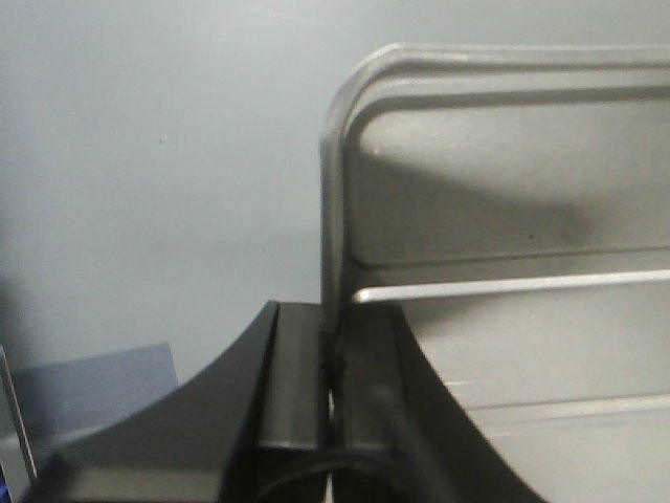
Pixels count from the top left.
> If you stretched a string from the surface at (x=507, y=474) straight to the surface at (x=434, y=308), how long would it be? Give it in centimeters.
8.9
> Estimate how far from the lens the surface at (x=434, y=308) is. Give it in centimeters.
15.2
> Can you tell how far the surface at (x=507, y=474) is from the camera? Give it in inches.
2.5
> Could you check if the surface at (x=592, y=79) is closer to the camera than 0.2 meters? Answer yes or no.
yes
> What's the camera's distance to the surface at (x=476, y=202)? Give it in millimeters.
144
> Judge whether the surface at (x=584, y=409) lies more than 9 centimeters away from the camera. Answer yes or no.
yes
